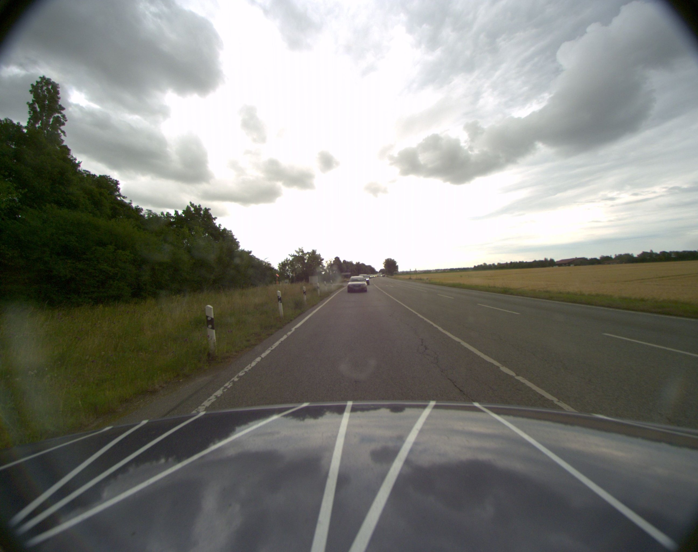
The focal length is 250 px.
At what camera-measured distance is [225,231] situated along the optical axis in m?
34.5

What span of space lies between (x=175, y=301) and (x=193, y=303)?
234 centimetres

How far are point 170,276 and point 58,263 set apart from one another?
709 cm

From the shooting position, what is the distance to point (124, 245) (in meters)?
14.0

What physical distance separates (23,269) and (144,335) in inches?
365

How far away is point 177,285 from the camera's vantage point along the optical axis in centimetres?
1825

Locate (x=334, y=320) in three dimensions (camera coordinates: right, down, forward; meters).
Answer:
(-0.60, 1.55, 9.23)

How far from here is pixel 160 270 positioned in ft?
50.0

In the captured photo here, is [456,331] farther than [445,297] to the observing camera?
No

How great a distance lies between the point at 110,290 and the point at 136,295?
7.94 ft

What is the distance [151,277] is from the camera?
51.7 feet

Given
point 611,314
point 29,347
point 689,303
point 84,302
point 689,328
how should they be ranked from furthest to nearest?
1. point 84,302
2. point 689,303
3. point 611,314
4. point 689,328
5. point 29,347

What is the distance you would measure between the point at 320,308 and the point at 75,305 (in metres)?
11.7

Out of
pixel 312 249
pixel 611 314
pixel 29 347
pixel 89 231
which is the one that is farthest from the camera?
pixel 312 249

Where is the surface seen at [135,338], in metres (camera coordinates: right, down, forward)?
(-5.44, 1.52, 6.19)

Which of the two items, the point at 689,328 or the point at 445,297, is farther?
the point at 445,297

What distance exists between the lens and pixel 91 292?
12.1m

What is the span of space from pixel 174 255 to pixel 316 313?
39.2 feet

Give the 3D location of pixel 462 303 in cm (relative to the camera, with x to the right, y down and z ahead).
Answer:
(590, 131, 1291)

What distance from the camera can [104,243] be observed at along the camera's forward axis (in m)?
13.3

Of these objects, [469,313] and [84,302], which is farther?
[84,302]

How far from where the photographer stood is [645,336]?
234 inches

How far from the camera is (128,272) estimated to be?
1384 centimetres
